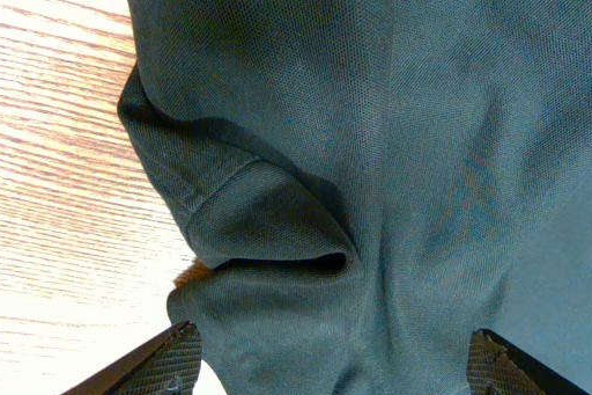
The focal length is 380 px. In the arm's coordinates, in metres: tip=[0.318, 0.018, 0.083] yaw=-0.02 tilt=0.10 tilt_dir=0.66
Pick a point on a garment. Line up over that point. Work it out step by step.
Garment: at (422, 160)
Spot straight below the gripper: (322, 221)
Gap right in the image ≈ 0.047 m
Gap up in the image ≈ 0.024 m
Image right, in the arm's axes = (cos(yaw), sin(yaw)) = (cos(-0.02), sin(-0.02)) = (1.000, -0.020)
Image up, in the arm's axes = (-sin(yaw), cos(yaw)) = (0.020, 1.000)
Move = gap right · image right + gap up · image up = 0.047 · (1.000, -0.020) + 0.024 · (0.020, 1.000) = (0.047, 0.023) m
New position = tip + move = (0.318, 0.018) + (0.047, 0.023) = (0.365, 0.041) m
Length of the move = √(0.047² + 0.023²) = 0.052 m
Lined up to begin with (within 0.02 m)? 0.052 ≥ 0.02, so no
